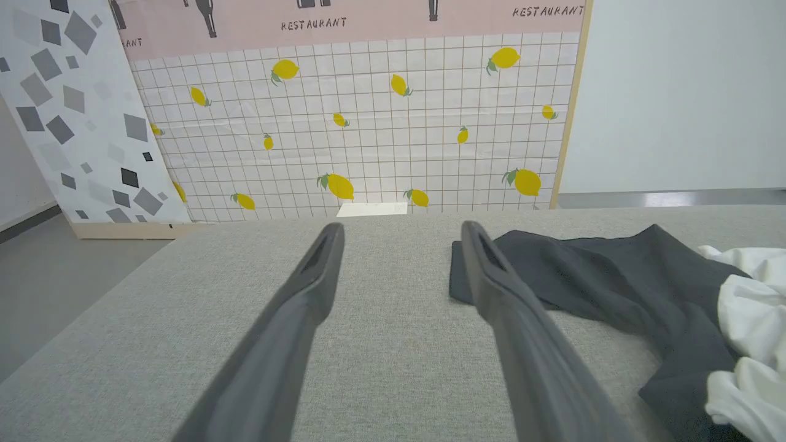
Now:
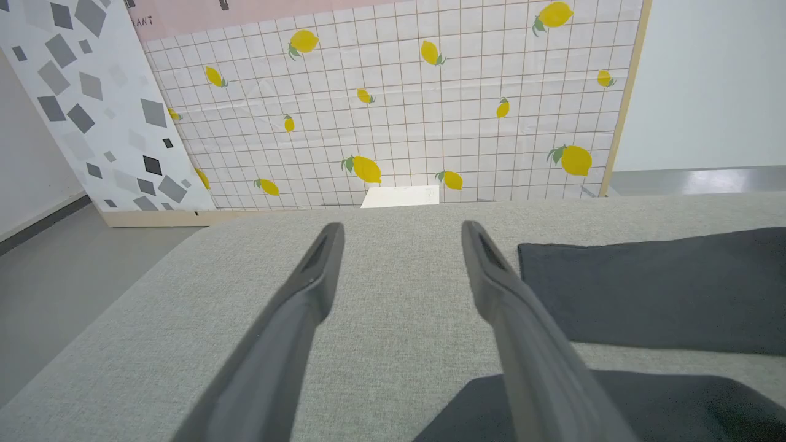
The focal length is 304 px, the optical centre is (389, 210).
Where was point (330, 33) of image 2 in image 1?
[309, 63]
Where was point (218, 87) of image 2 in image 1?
[201, 106]
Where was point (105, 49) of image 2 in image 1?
[92, 65]
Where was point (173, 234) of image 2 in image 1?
[145, 247]
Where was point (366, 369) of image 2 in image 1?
[329, 329]
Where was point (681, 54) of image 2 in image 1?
[616, 93]
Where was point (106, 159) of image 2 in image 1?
[82, 170]
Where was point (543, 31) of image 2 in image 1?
[495, 71]
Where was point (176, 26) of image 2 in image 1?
[165, 48]
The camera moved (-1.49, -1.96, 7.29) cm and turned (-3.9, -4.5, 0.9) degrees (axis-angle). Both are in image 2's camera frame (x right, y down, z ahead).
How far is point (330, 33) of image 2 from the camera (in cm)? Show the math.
In image 1: (309, 63)
Lens distortion: small
Corrected for the turn = (309, 63) rotated by (3.9, 4.5, -0.9) degrees = (329, 41)
Parallax in y = 41 − 33 = 8 px, too small to triangulate
Depth ≈ 75.1 cm
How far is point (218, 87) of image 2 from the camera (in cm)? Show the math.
In image 1: (201, 106)
Lens distortion: small
Corrected for the turn = (201, 106) rotated by (3.9, 4.5, -0.9) degrees = (227, 90)
Parallax in x = 227 − 218 = 9 px, too small to triangulate
Depth ≈ 86.1 cm
